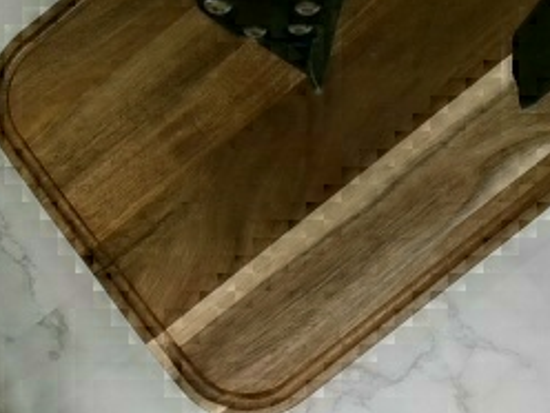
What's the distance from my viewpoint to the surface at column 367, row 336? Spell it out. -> Forty-three centimetres.
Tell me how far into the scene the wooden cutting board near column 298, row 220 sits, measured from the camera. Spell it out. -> Forty-four centimetres.
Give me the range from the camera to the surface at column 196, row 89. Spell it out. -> Forty-six centimetres.
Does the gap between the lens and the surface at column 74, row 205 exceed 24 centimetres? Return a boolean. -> True
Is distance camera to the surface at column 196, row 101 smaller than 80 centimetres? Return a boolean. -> True
